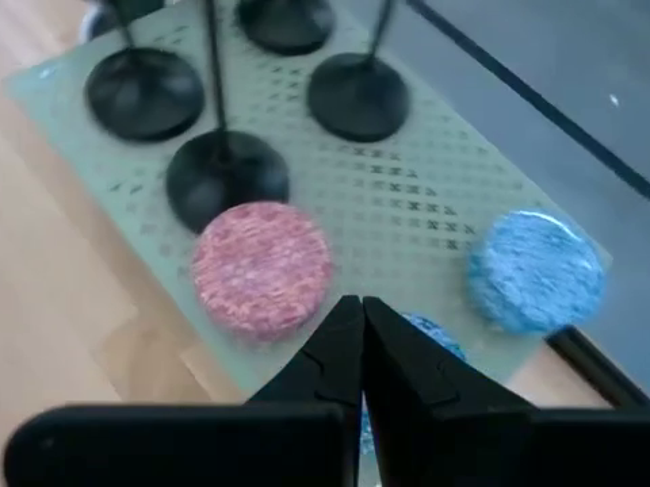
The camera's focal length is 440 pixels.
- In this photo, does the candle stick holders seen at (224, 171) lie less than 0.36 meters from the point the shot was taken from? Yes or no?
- Yes.
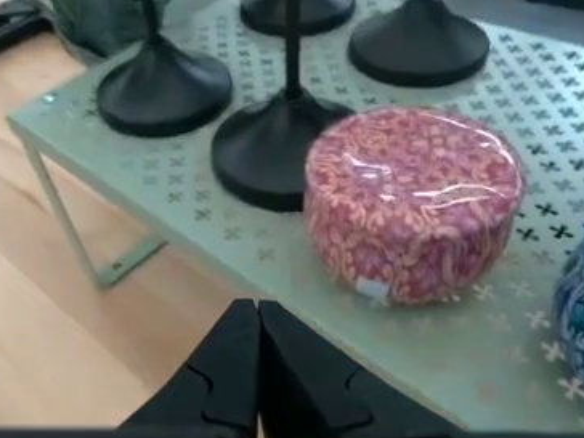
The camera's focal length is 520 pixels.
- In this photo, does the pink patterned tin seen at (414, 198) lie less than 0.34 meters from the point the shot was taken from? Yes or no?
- Yes.
